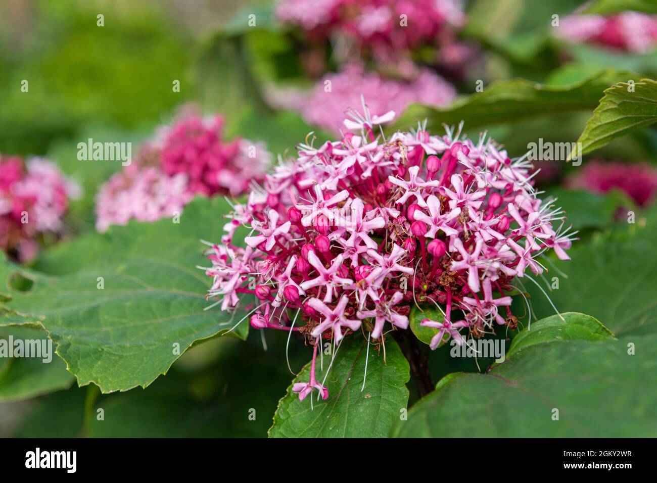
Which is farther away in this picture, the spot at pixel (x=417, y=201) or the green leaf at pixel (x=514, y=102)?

green leaf at pixel (x=514, y=102)

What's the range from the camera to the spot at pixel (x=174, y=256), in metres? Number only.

0.335

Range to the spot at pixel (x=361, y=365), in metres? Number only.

0.271

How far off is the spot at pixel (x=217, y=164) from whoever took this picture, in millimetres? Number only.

387

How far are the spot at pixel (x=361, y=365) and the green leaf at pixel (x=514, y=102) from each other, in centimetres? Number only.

12.6

